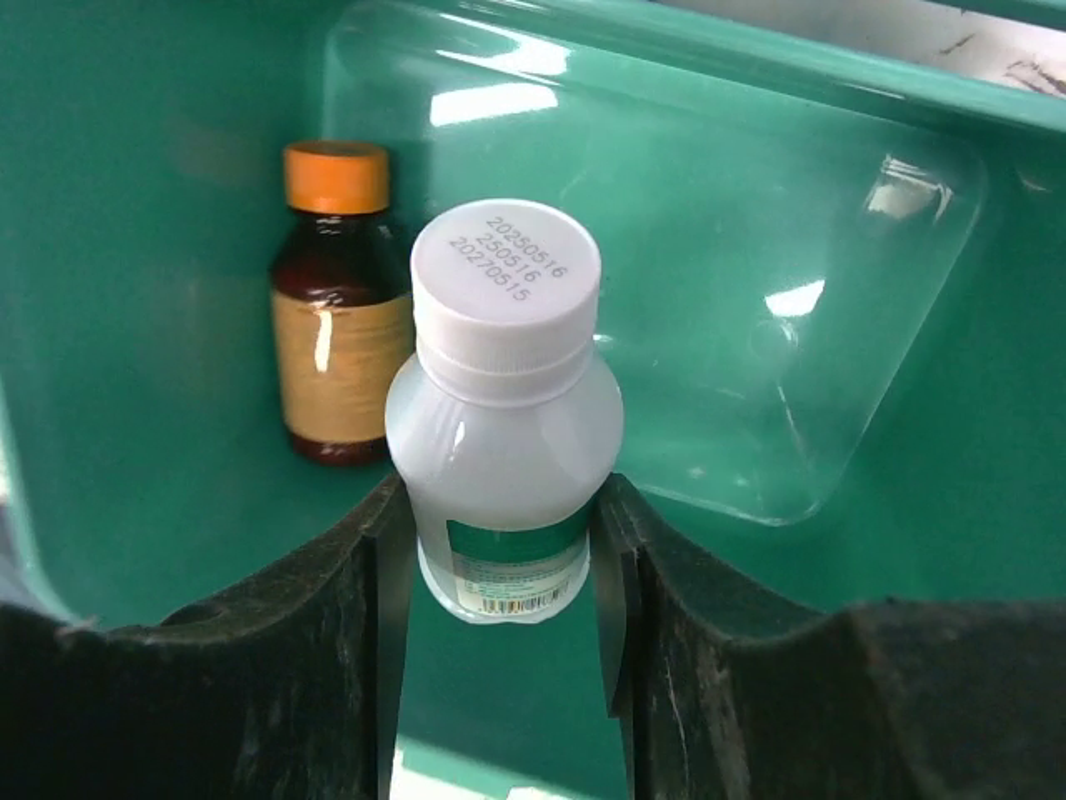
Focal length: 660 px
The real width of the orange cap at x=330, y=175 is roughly 2.8 cm.
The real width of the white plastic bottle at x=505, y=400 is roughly 4.3 cm.
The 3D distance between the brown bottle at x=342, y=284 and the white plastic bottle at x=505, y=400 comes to 10.9 cm.
